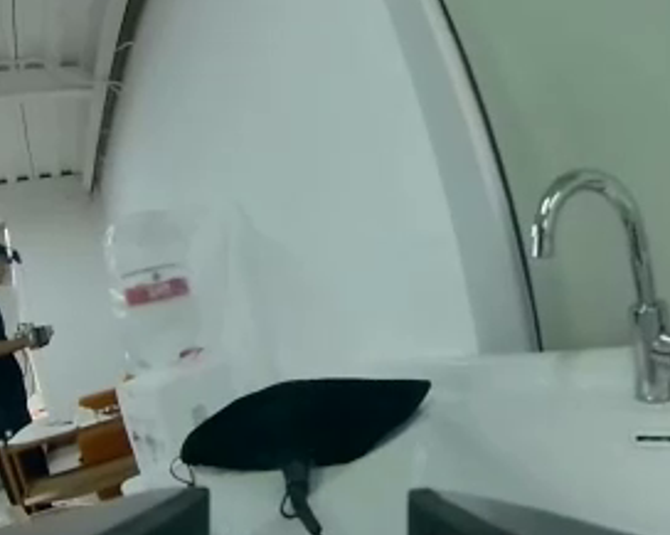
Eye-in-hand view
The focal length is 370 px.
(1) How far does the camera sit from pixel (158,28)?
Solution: Approx. 154.1 centimeters
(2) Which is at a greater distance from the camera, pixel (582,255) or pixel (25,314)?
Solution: Pixel (25,314)
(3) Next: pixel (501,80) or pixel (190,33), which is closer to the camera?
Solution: Pixel (501,80)
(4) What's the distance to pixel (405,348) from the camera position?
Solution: Approx. 69.0 centimeters
